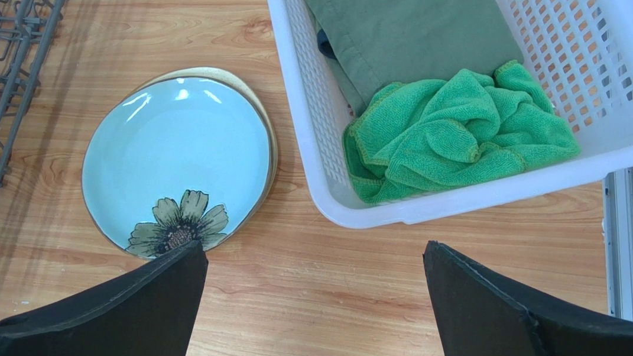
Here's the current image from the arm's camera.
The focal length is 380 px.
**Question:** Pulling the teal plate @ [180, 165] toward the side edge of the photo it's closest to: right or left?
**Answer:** Left

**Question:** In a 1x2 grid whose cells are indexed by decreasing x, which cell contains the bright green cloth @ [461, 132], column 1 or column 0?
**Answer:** Column 0

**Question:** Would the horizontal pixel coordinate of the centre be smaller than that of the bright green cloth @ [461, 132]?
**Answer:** Yes

